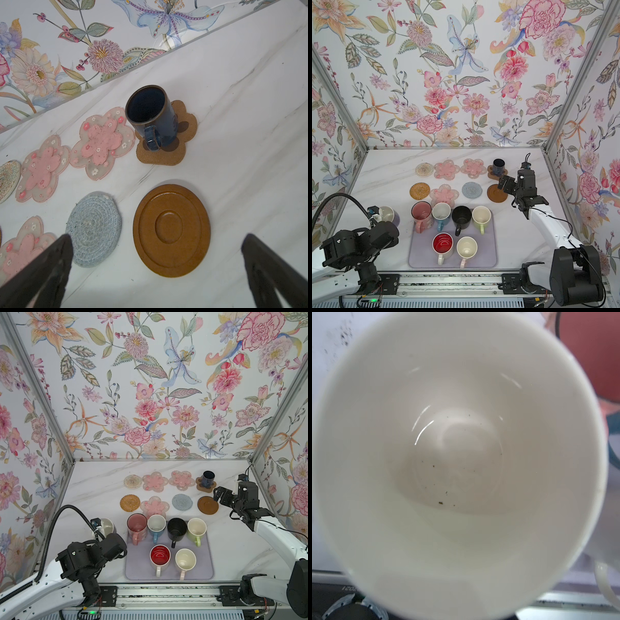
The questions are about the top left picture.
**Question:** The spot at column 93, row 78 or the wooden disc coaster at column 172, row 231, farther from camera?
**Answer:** the spot at column 93, row 78

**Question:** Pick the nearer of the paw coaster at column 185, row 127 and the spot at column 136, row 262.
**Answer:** the spot at column 136, row 262

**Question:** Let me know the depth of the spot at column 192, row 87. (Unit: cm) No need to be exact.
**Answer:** approx. 33 cm

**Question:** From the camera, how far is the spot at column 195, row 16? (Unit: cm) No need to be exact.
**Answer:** approx. 38 cm

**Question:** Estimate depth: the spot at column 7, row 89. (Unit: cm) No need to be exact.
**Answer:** approx. 48 cm

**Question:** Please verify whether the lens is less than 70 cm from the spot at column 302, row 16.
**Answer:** yes

